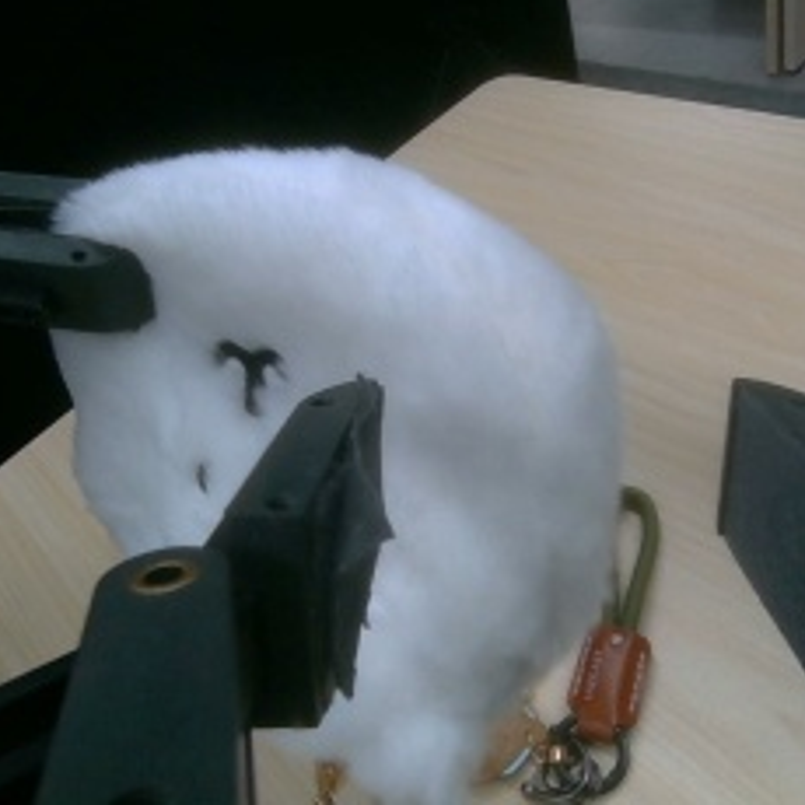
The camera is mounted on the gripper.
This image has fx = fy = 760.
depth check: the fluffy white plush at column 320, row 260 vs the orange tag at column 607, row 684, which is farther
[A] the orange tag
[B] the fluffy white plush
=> [A]
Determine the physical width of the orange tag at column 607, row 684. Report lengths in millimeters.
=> 23 mm
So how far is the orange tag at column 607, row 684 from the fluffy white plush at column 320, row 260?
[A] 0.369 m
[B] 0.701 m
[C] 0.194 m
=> [C]
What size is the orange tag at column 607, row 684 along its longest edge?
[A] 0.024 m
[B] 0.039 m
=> [B]
